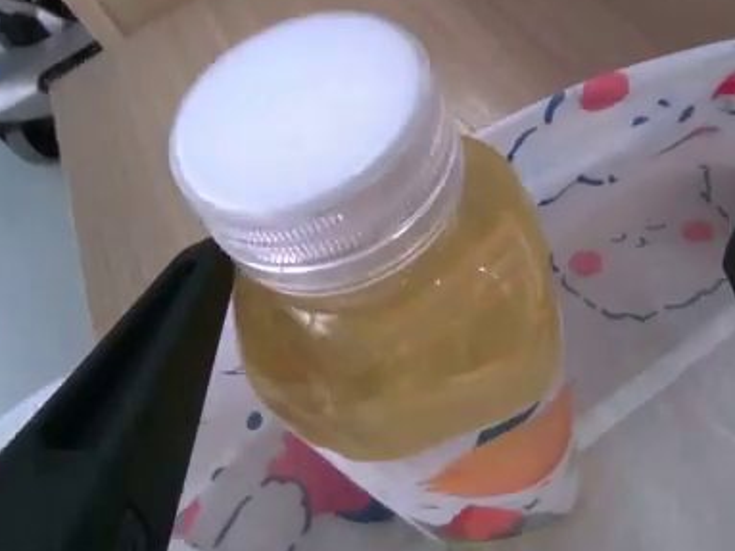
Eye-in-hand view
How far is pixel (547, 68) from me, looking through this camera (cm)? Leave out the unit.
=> 32.8
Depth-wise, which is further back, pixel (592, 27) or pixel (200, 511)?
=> pixel (592, 27)
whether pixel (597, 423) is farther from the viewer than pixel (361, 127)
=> Yes.
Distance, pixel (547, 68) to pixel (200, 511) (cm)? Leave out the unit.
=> 26.8
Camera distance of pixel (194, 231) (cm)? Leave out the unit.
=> 35.7
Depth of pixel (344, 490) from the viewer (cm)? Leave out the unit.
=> 23.6
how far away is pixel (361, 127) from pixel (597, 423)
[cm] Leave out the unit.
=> 17.7
